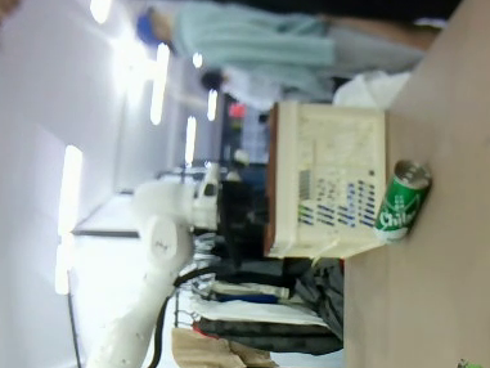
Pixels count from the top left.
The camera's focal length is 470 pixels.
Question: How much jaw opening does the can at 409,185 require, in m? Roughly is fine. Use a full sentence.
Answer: The physical width of the can at 409,185 comes out to 0.05 m.

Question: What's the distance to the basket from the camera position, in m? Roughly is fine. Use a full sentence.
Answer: From where the picture was taken, the basket is about 0.81 m away.

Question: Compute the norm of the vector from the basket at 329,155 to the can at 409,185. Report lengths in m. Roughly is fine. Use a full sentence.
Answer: A string stretched from the basket at 329,155 to the can at 409,185 would measure 0.24 m.

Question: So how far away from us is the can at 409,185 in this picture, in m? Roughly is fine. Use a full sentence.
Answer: Along the camera's viewing axis, the can at 409,185 is 0.61 m out.

